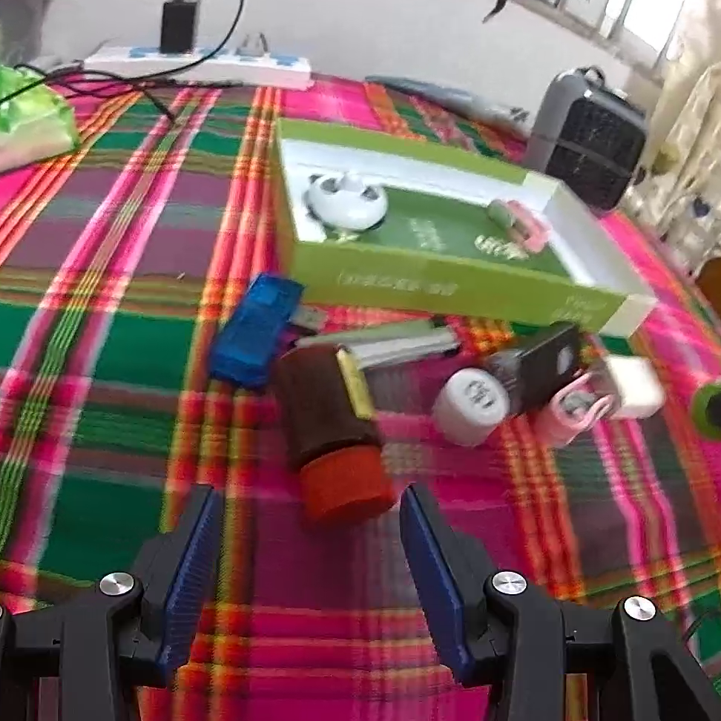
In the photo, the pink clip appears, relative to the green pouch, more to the right.
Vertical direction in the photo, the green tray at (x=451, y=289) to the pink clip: down.
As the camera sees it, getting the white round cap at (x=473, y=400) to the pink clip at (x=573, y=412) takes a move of 56 mm right, 7 mm down and 14 mm forward.
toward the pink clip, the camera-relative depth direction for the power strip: closer
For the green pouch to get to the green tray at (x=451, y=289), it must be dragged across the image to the right.
